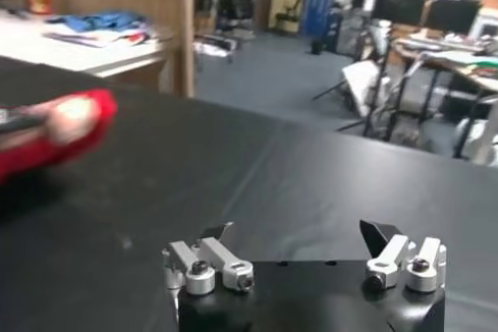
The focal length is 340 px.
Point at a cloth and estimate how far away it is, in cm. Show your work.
Position in the image: (112, 19)
Endpoints: (48, 22), (147, 20)
Span in pixels = √((147 − 48)² + (22 − 20)²) = 99 px
Actual span ≈ 29.7 cm
Distance = focal length × actual span / span in pixels = 340 × 29.7 / 99 = 102.0 cm
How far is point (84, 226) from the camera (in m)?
0.334
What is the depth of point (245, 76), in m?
3.891
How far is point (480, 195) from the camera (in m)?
0.506
